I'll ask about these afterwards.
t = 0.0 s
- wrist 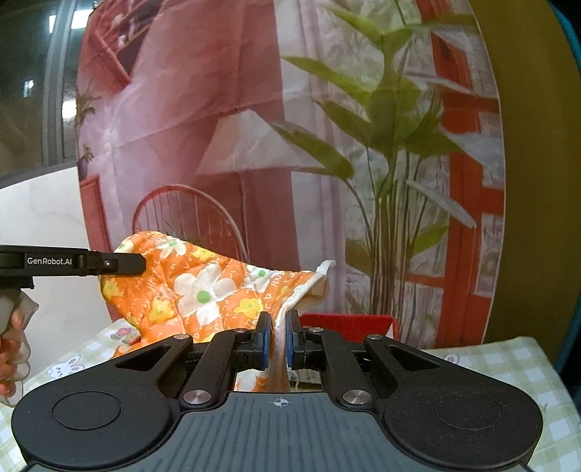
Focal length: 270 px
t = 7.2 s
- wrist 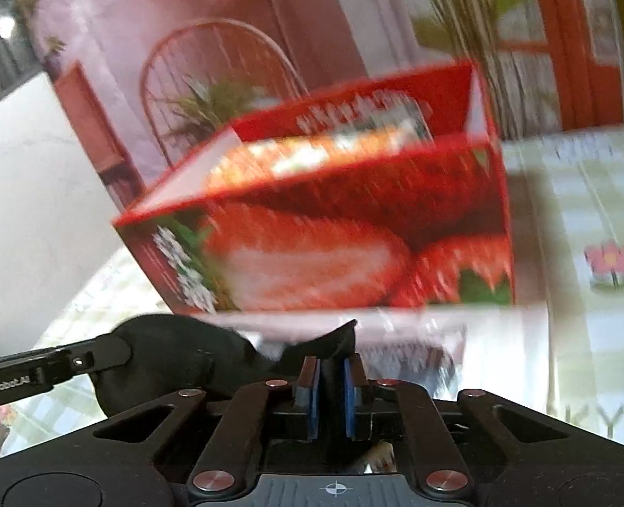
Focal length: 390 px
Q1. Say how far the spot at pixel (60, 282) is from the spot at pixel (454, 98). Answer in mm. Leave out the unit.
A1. 1252

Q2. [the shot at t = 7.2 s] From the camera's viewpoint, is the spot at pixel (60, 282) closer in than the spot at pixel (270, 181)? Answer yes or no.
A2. no

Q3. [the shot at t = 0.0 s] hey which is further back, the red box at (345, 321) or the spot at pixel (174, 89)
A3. spot at pixel (174, 89)

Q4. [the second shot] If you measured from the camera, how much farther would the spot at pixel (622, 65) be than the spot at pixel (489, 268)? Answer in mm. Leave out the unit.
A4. 156

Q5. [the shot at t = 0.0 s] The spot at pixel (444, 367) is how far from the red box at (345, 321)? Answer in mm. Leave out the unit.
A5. 262

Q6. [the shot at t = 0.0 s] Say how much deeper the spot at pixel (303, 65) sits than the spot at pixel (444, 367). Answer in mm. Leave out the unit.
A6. 342

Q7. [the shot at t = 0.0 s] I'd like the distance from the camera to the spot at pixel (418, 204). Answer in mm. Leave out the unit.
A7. 407

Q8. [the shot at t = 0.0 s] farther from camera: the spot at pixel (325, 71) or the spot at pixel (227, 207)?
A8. spot at pixel (227, 207)

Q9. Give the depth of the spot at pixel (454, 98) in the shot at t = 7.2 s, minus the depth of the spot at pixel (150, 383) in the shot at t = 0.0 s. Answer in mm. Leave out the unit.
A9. 309

